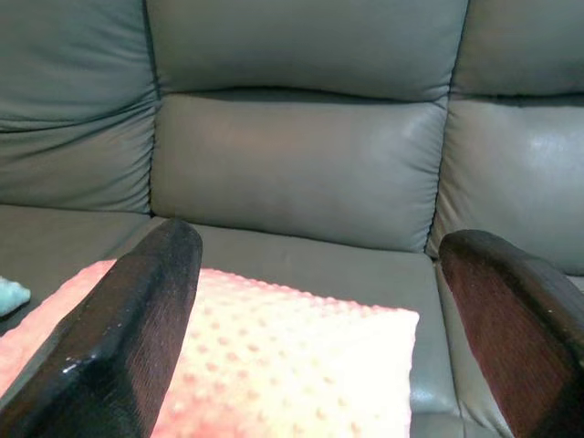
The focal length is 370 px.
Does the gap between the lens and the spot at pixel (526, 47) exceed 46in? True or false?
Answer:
false
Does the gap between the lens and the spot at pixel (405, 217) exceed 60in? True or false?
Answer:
false
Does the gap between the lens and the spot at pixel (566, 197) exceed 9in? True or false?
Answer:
true
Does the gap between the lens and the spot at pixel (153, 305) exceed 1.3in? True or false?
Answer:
true
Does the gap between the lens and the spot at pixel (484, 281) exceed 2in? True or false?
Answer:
true
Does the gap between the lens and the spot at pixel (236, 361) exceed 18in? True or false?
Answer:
false
